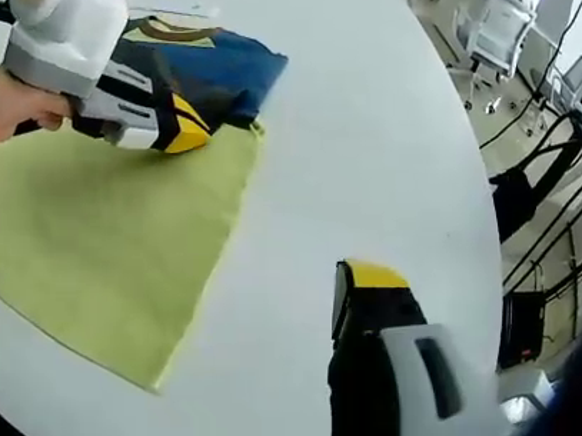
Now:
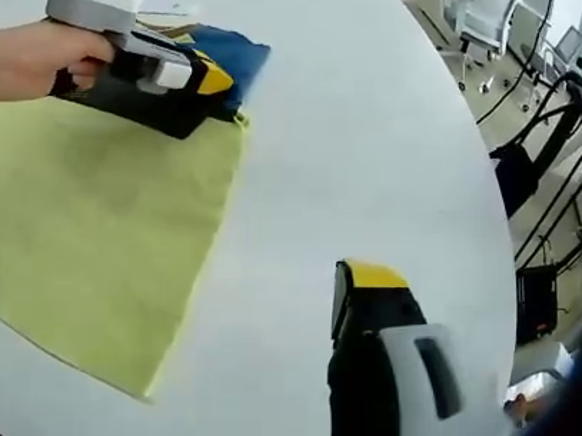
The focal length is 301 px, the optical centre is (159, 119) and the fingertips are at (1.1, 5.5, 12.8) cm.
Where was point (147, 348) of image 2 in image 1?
[156, 342]
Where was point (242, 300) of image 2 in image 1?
[250, 301]
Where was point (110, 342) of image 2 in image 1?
[121, 336]
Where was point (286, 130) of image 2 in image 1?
[299, 142]
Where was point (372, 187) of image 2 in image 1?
[376, 203]
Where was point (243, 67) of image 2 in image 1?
[260, 78]
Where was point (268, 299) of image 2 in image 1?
[274, 301]
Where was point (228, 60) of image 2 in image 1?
[245, 69]
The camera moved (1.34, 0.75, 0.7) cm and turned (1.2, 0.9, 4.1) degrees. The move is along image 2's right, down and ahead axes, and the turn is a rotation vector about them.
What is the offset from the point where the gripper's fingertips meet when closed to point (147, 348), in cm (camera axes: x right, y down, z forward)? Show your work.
Same point in image 1: (156, 342)
Lens distortion: too large to triangulate
Estimated depth ≈ 14.0 cm
Right of the camera ≈ -0.7 cm
Down from the camera ≈ 13.4 cm
Offset = (right, down, depth) − fingertips = (-0.7, 13.4, 14.0) − (1.1, 5.5, 12.8) = (-1.8, 7.9, 1.2) cm
Is that point where the fingertips would close? no
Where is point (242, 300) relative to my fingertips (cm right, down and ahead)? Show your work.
Same point in image 1: (250, 301)
Lens distortion: too large to triangulate
Estimated depth ≈ 15.6 cm
Right of the camera ≈ 5.1 cm
Down from the camera ≈ 11.1 cm
Offset = (right, down, depth) − fingertips = (5.1, 11.1, 15.6) − (1.1, 5.5, 12.8) = (4.0, 5.6, 2.8) cm
Is that point where the fingertips would close? no
